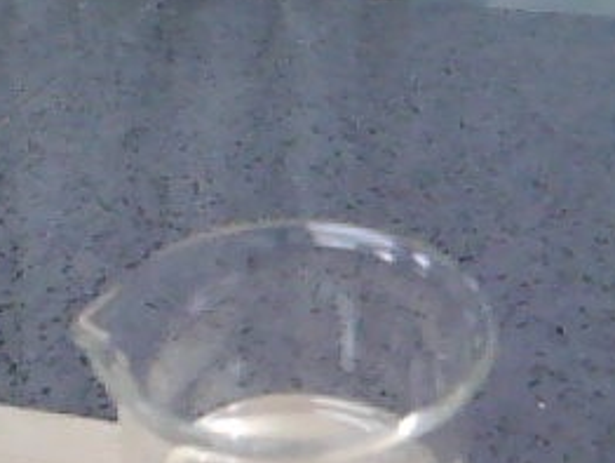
Between the spot at [339, 400] and the spot at [597, 396], the one more in the foreground is the spot at [339, 400].
Comparing the spot at [134, 351] with the spot at [120, 212], the nearer to the camera is the spot at [134, 351].
Taking depth into account, the spot at [529, 360] and the spot at [134, 351] are 5.9 inches apart.
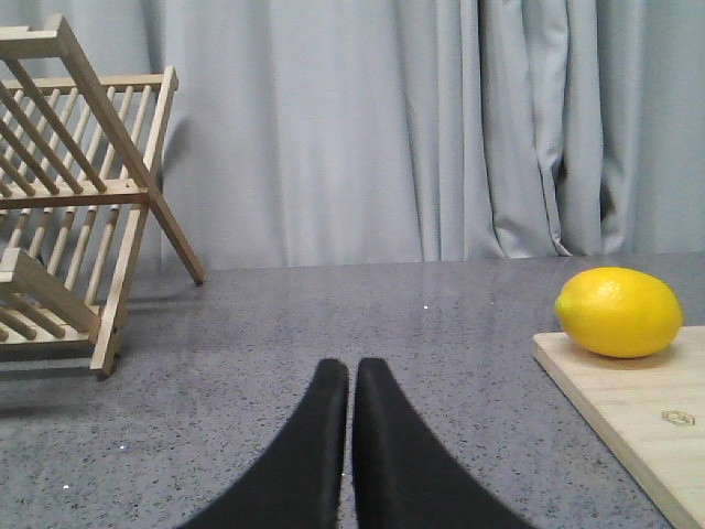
Between the spot at [151, 479] and the spot at [531, 168], the one more in the foreground is the spot at [151, 479].
Comparing the spot at [218, 183] with the spot at [228, 472], the nearer to the camera is the spot at [228, 472].
Taking depth into account, the spot at [218, 183] and the spot at [228, 472] are 19.9 inches apart.
